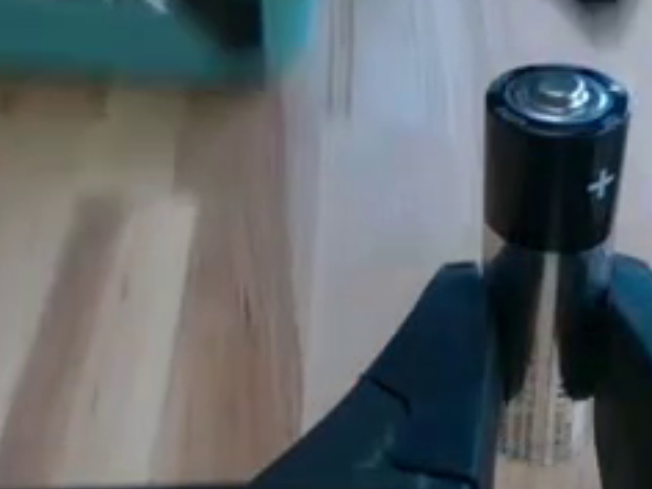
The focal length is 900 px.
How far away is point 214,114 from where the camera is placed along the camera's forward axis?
1.229ft

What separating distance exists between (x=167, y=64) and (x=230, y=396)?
0.146 metres

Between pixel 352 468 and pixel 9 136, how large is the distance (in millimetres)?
331

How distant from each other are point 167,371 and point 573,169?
23.7 centimetres

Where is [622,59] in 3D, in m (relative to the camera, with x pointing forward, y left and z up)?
(0.406, -0.142, 0.088)

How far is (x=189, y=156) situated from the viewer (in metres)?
0.360

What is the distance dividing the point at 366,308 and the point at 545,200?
237 millimetres

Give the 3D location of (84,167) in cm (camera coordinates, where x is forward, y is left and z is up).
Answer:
(35.6, 9.0, 3.0)

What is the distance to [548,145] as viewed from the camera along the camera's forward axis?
0.077 metres

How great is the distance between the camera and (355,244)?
0.334 meters

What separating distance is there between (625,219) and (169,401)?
0.181 m

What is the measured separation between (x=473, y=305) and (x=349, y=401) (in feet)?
0.078

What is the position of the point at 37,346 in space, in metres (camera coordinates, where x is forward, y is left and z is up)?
(0.306, 0.090, -0.031)

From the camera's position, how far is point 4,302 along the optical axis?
0.317m

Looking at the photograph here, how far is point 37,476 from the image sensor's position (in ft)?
0.916

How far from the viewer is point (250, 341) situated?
0.308 m

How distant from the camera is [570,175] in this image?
0.079 meters

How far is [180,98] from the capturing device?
0.380m
